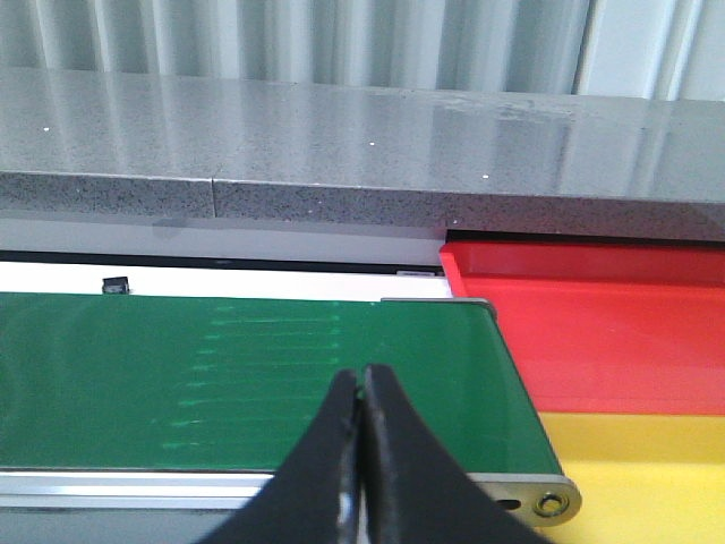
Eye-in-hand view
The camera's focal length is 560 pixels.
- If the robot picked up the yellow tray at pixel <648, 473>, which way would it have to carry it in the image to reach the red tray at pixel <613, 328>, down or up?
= up
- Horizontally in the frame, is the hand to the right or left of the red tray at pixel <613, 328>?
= left
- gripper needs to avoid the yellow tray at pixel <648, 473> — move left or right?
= left
